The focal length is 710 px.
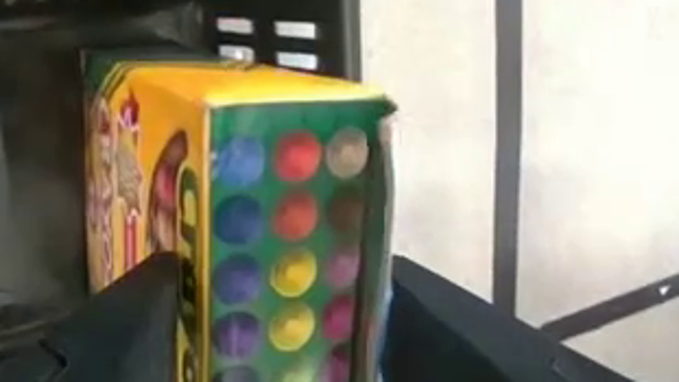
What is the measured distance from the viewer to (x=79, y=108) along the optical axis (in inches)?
6.71

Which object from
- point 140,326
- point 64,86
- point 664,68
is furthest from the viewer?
point 664,68

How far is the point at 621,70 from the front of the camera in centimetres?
173.5

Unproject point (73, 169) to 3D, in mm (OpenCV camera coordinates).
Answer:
(-68, -5, 173)

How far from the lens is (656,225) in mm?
1942

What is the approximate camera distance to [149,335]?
0.081m

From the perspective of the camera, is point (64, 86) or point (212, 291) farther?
point (64, 86)

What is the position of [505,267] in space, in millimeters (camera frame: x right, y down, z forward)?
(363, 171, 1688)

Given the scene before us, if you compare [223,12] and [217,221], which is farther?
[223,12]

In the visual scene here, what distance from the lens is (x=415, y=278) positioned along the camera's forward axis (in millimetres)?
99

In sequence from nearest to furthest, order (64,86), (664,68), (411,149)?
(64,86)
(411,149)
(664,68)

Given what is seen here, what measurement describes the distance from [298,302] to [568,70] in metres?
1.652

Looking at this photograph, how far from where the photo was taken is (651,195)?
1.904 m

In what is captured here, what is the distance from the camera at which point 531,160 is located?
1643 millimetres

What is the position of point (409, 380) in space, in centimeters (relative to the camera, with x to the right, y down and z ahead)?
(0.9, 2.5, 9.7)

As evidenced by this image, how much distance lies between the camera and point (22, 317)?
0.175 m

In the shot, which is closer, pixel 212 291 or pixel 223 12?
pixel 212 291

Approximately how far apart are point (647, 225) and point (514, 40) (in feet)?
2.247

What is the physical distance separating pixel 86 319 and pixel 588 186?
1793 millimetres

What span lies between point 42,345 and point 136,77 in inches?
2.27

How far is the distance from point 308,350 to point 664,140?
195.5 centimetres

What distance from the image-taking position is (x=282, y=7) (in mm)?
152

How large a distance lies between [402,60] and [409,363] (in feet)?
4.350
